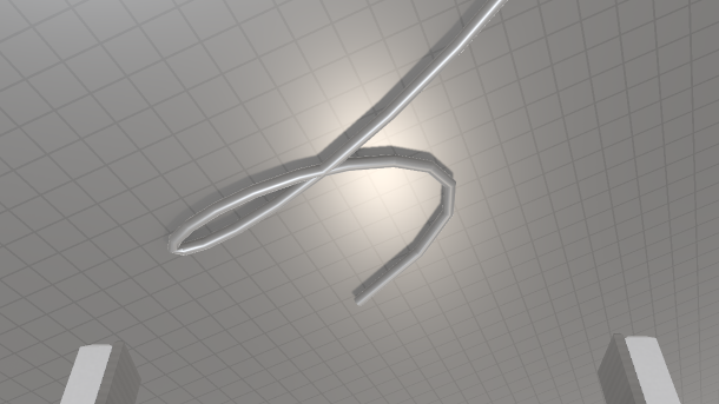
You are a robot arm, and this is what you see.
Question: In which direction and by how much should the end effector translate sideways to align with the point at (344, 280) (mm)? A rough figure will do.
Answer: Left 12 millimeters.

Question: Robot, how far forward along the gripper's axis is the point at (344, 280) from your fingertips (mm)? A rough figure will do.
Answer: 114 millimeters.

